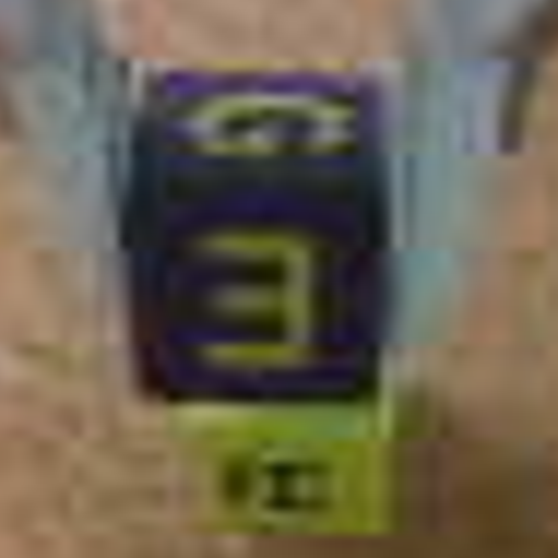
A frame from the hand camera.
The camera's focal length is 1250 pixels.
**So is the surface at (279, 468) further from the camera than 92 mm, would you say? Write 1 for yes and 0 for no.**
1

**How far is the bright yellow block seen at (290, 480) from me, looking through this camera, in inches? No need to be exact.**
9

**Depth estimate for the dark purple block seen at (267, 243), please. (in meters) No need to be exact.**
0.19

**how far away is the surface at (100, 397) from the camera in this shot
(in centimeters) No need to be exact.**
25

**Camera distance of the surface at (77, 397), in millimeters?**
254

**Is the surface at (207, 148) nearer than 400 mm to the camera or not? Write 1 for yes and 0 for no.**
1

